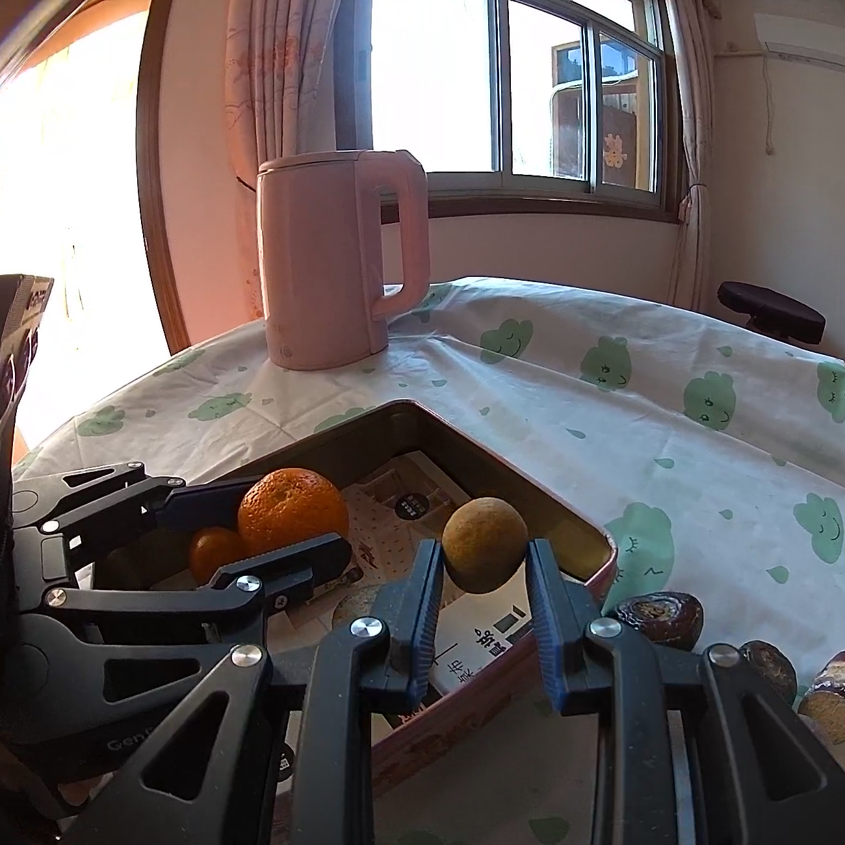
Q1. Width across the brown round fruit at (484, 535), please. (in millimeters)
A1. 28

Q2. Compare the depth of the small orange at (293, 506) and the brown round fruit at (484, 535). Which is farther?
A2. small orange

